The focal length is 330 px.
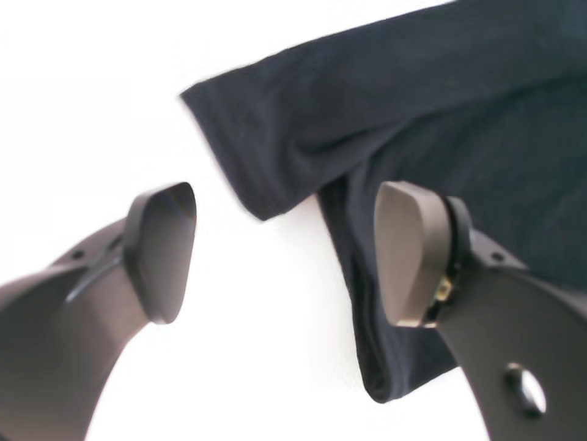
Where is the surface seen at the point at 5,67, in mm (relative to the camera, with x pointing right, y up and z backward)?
(-160, 85, -183)

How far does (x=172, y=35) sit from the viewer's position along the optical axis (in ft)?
0.602

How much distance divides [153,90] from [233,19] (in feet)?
0.194

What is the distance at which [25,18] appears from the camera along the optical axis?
0.181 m

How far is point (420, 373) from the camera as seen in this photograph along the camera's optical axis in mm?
201

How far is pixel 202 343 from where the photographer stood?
0.653ft

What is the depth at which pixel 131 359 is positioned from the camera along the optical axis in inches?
7.82

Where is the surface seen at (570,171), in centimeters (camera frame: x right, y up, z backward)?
(16.6, 2.9, -19.7)

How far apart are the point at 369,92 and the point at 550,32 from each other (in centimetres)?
10.7

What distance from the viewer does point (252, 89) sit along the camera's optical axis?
0.185 m

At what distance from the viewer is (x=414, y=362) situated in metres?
0.200

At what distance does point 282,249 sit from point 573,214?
0.179 m

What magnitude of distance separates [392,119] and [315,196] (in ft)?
0.200

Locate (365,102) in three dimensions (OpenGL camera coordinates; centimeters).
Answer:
(4.0, 6.5, -18.5)

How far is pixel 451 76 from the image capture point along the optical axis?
0.612ft

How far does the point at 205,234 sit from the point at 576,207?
0.735 ft

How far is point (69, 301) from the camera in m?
0.065

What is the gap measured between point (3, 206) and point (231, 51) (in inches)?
6.19
